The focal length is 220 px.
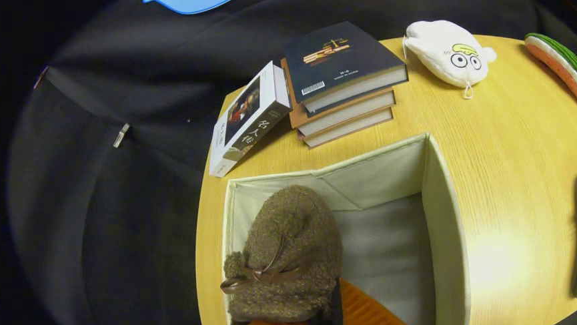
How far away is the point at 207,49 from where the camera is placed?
591 mm

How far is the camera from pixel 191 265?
2.680 ft

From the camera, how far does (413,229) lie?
0.794 feet

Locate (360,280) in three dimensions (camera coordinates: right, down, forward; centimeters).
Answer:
(9.5, 18.6, 24.8)

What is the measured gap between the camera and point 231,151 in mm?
460

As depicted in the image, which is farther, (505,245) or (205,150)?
(205,150)

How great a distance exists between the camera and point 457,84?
0.920 ft

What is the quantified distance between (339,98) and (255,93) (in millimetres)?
202

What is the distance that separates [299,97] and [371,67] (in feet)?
0.380

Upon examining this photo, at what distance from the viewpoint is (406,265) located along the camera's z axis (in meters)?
0.225

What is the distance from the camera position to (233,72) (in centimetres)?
68.9

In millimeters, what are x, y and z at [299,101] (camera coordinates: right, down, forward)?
(12, -103, 308)

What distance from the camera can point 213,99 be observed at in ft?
2.594

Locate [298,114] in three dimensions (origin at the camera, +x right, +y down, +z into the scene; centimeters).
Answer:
(1.4, -9.0, 35.1)

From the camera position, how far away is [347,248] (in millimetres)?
283

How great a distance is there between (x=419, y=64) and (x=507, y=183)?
0.336m

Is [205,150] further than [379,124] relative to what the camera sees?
Yes

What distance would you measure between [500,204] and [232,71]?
81.3 centimetres

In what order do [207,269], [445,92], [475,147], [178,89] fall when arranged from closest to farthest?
1. [475,147]
2. [445,92]
3. [207,269]
4. [178,89]

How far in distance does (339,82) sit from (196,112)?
0.717m

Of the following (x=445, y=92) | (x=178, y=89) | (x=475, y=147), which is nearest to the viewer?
(x=475, y=147)

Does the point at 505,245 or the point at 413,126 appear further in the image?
the point at 413,126

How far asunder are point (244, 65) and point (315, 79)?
1.516ft
